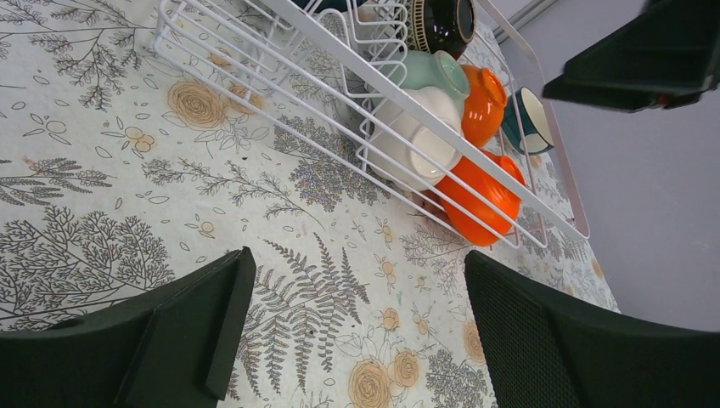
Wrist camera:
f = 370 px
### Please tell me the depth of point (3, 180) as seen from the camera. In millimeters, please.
174

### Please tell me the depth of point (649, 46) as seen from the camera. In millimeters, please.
238

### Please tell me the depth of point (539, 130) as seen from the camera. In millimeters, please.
590

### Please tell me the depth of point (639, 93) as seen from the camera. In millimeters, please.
310

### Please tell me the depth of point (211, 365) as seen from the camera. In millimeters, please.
108

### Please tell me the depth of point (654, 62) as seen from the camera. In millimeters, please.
238

